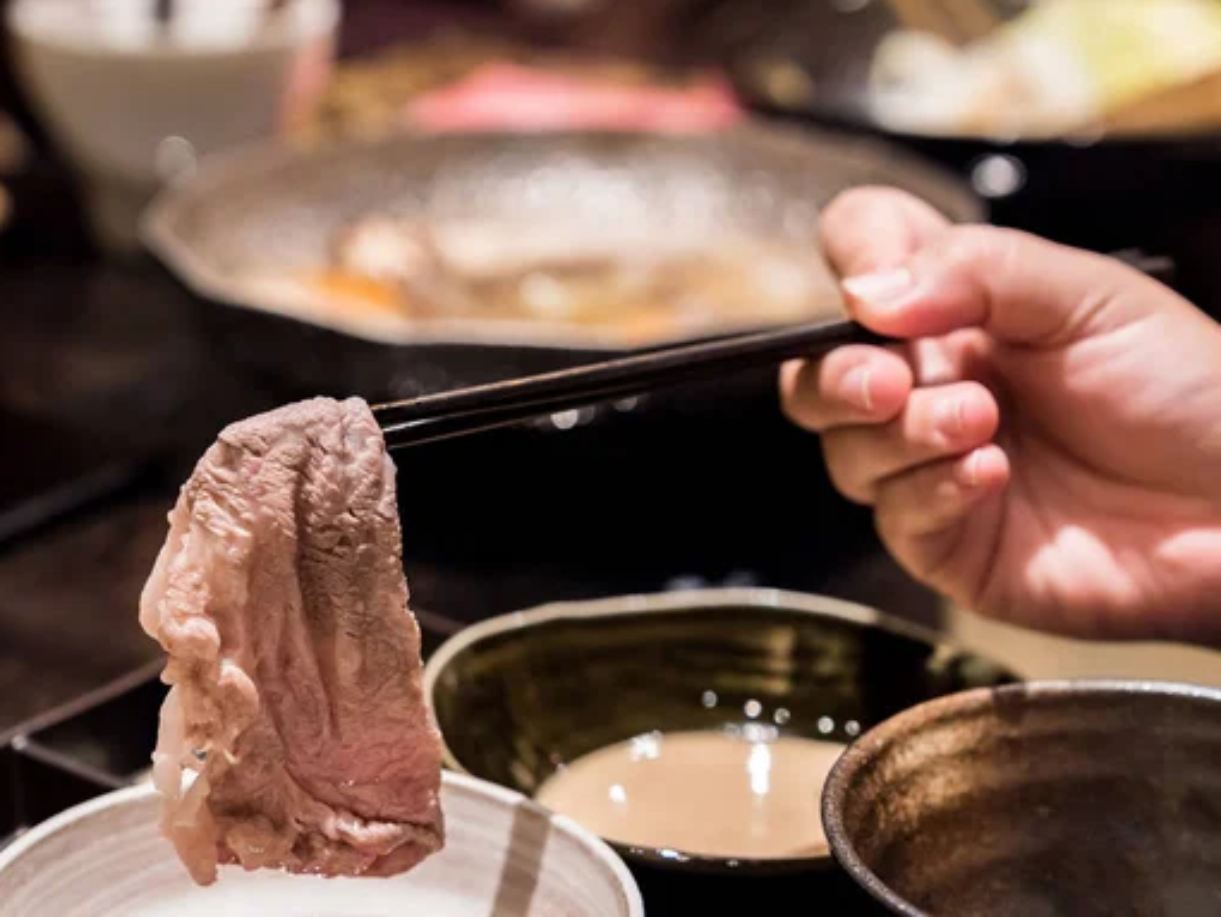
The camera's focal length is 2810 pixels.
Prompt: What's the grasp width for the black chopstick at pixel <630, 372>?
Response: 9 mm

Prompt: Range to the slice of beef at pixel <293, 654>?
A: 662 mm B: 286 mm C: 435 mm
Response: A: 662 mm

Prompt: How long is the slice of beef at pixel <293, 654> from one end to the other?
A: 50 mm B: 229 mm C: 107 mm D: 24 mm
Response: C: 107 mm

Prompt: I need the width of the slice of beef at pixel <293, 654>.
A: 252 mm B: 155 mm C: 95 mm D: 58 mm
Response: D: 58 mm

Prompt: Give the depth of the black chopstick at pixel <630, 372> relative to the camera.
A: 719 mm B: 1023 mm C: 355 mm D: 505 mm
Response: A: 719 mm

